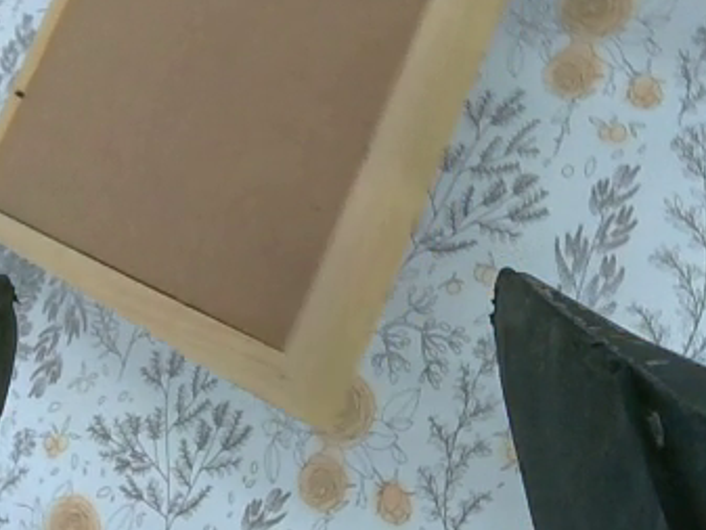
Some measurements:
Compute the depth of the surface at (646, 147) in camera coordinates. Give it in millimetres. 437
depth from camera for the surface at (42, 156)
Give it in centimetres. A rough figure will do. 44
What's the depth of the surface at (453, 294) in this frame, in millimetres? 451
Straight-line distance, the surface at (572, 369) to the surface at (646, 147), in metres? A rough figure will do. 0.35
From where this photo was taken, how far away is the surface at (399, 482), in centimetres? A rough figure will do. 44
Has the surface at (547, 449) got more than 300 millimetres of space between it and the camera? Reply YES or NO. NO.
